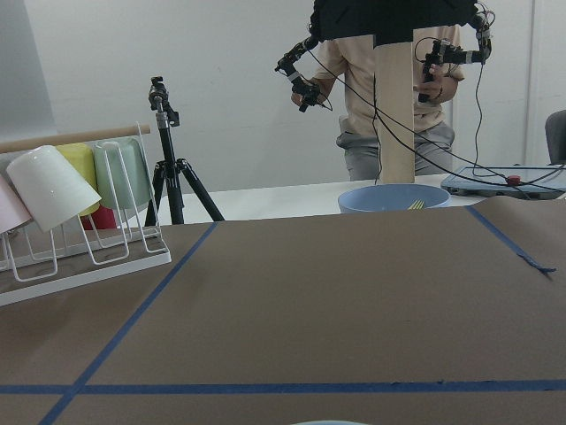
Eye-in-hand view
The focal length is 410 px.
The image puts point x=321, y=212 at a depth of 103.8 cm.
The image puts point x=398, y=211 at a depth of 64.4 cm.
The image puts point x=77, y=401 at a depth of 29.7 cm.
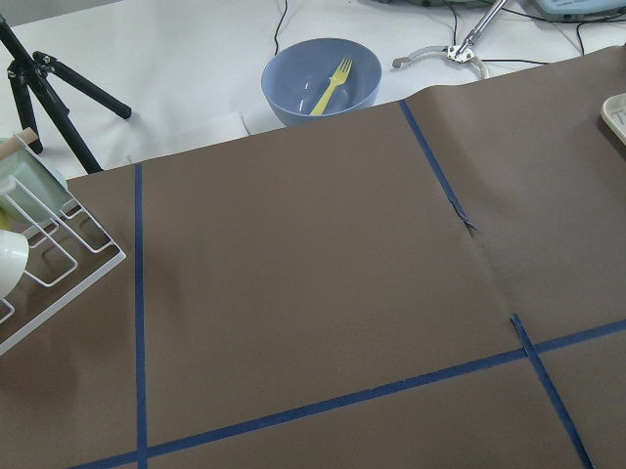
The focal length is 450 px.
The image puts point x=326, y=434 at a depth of 43.7 cm.
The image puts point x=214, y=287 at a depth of 53.7 cm.
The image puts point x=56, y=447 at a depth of 45.6 cm.
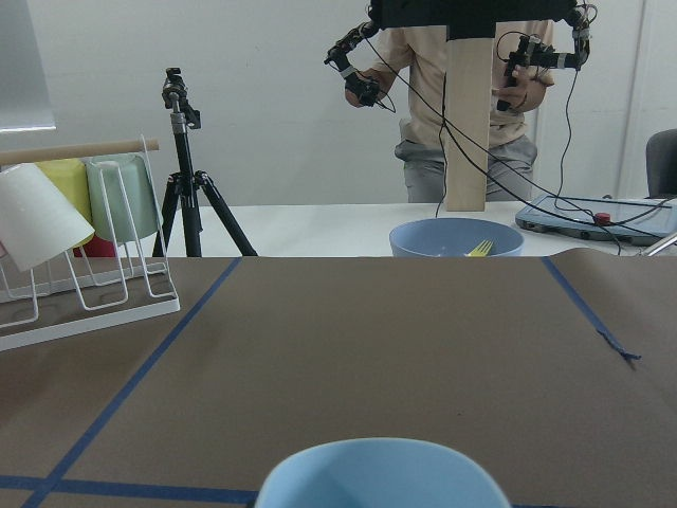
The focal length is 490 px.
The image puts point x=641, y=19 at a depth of 221.7 cm.
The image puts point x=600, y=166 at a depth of 245.3 cm.
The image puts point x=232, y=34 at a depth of 234.1 cm.
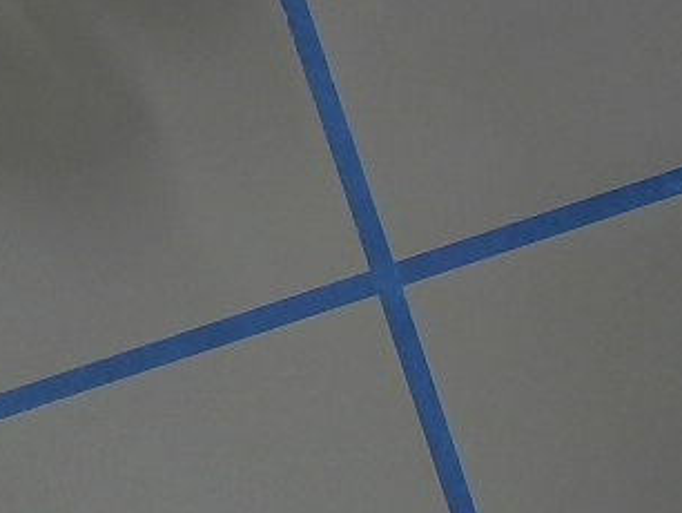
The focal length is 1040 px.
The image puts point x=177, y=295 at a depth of 43.1 cm.
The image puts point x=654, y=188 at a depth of 39.4 cm.
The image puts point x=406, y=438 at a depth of 41.7 cm.
